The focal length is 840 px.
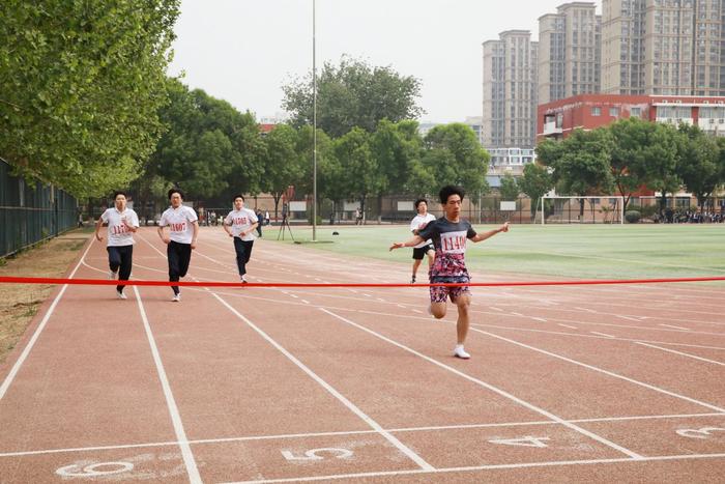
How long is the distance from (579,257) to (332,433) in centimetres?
2248

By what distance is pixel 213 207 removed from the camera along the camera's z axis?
78.4 metres

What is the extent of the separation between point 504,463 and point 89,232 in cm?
5206

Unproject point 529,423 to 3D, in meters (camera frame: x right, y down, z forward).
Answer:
(1.28, 1.38, 6.43)

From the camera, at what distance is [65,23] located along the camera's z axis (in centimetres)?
1817

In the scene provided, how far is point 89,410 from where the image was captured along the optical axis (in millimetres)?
6891

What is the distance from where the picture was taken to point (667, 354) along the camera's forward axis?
31.1 ft

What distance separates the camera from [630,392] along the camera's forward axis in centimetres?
757

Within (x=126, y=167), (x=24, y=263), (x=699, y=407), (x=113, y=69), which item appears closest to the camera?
(x=699, y=407)

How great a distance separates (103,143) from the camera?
23.7m

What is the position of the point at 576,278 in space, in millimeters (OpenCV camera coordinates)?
(5010, 849, 19734)

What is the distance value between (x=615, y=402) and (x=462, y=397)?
1.29 meters

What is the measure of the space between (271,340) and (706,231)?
154 feet

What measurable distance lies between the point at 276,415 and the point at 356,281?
502 inches

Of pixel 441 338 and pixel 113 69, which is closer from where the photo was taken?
pixel 441 338

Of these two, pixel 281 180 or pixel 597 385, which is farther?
pixel 281 180

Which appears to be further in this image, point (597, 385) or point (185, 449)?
point (597, 385)

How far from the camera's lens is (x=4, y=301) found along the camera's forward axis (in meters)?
14.8

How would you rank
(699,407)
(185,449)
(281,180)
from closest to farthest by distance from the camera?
(185,449) → (699,407) → (281,180)

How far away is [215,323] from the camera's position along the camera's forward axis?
12.0 meters

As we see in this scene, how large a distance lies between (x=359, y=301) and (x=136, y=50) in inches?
518

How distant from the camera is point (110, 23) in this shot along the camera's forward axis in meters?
19.4

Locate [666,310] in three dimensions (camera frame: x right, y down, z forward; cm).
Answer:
(491, 110, 1359)
